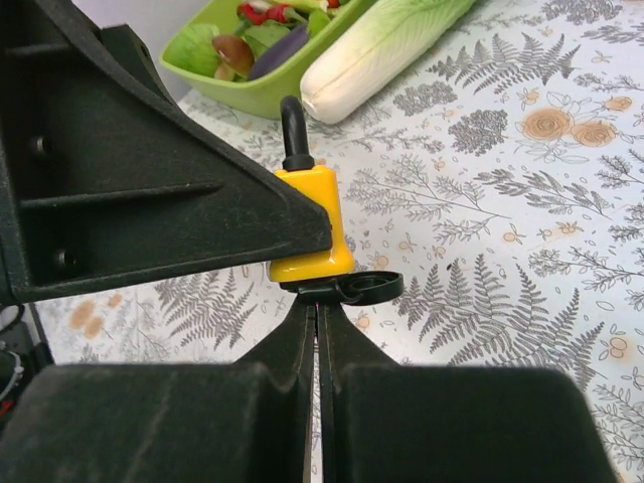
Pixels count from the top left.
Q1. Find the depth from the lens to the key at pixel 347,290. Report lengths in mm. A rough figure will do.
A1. Around 124 mm.

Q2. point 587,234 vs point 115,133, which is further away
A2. Point 587,234.

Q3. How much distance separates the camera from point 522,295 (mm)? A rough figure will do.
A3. Around 294 mm.

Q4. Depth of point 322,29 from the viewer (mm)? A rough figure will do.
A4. Around 475 mm.

